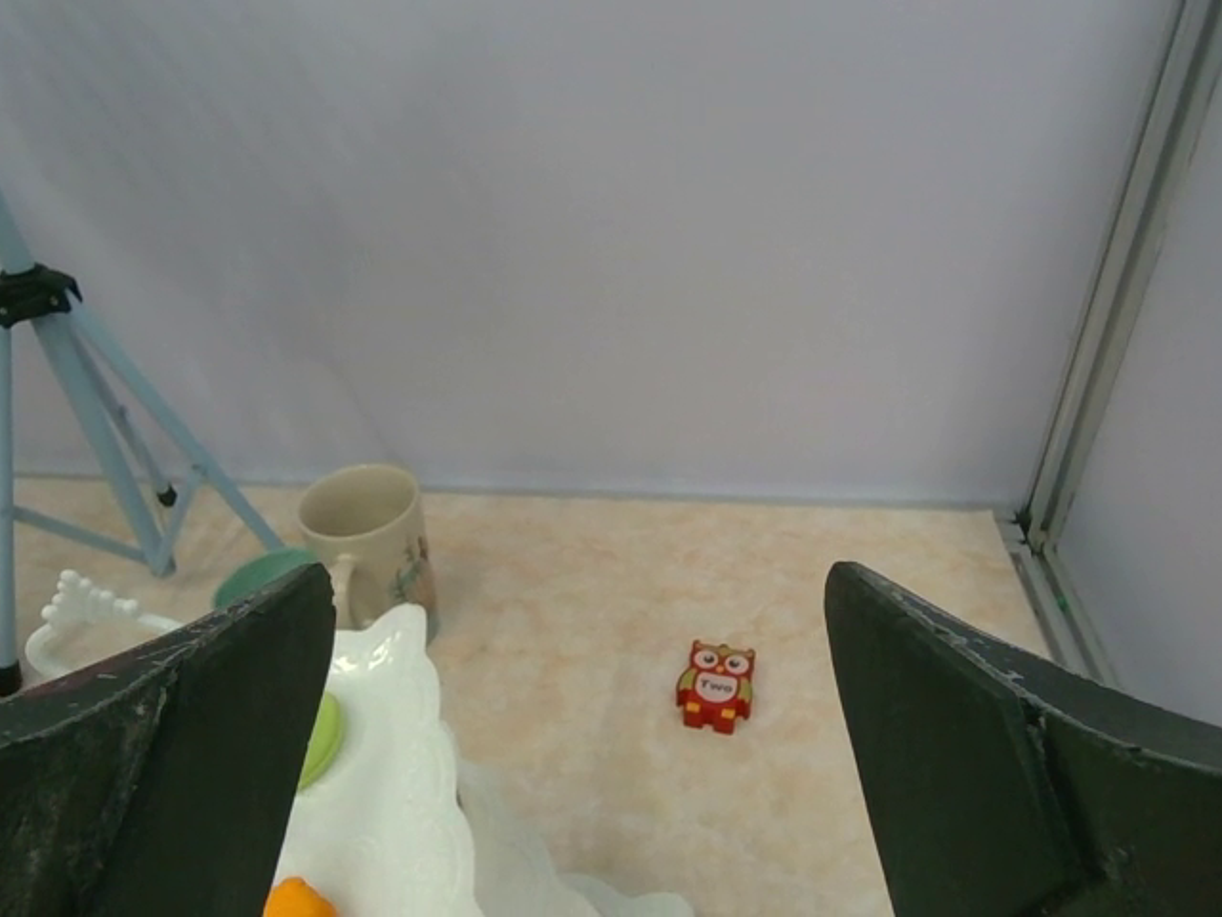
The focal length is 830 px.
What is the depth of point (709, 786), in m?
0.559
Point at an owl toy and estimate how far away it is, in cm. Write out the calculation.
Position in the image: (715, 682)
Edge pixels: (678, 682), (751, 692)
Size in the image = sqrt((751 - 678)^2 + (692 - 682)^2) = 74 px
Real size: about 5.4 cm
Depth = focal length * real size / size in the image = 830 * 5.4 / 74 = 60.6 cm
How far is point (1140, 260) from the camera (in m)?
0.646
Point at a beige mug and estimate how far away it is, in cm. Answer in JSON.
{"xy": [354, 543], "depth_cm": 58.1}
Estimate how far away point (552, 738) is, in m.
0.599
